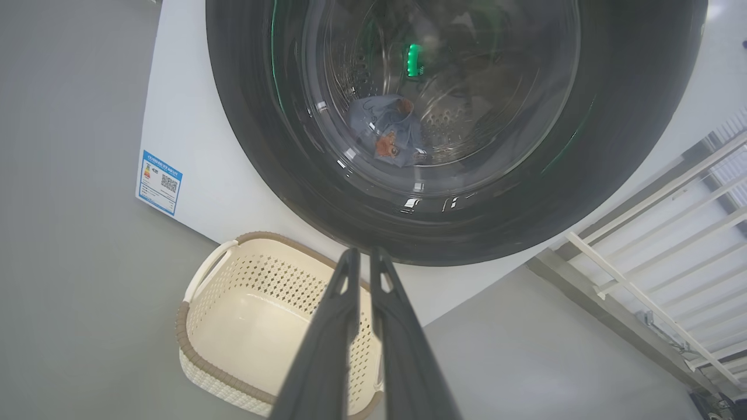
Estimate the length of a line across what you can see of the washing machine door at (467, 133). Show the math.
Actual size ≈ 47.7 cm
Edge pixels: (234, 133), (662, 133)
Size in pixels = 662 - 234 = 428 px
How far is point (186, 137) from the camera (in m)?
0.407
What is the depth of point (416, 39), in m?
0.373
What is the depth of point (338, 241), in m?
0.424
